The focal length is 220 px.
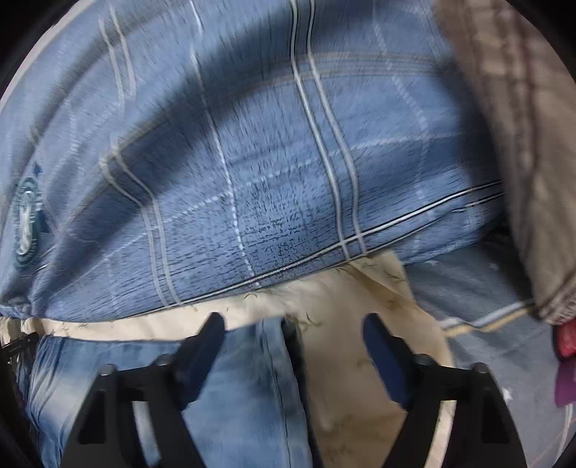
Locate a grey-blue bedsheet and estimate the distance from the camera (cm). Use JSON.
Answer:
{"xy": [479, 288], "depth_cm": 17.4}

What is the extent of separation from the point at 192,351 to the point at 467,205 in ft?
0.873

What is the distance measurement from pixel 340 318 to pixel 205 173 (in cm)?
14.6

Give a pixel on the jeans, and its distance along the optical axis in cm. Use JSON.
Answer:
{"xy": [234, 396], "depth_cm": 12.4}

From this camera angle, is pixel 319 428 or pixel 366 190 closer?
pixel 319 428

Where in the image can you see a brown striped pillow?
(522, 144)

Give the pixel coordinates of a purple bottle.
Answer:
(567,389)

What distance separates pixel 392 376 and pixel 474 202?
21.7 cm

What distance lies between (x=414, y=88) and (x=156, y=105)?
0.207m

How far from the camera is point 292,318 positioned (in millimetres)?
155

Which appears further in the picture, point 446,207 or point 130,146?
point 446,207

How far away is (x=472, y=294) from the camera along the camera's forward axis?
0.170 m

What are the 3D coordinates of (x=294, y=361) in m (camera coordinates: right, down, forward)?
(0.001, 0.071, 0.134)

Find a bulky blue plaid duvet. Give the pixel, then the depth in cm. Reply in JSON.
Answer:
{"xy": [252, 180], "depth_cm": 15.3}

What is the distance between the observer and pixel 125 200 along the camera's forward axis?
0.479 ft

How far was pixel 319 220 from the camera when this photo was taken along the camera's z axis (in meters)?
0.162

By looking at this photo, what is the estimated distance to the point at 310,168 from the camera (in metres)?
0.149

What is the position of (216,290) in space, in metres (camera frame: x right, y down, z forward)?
(-0.063, 0.030, 0.174)

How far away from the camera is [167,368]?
0.220ft

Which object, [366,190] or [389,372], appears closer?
[389,372]

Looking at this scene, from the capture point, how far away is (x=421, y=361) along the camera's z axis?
70 millimetres

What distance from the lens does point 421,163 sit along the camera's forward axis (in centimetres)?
15.7
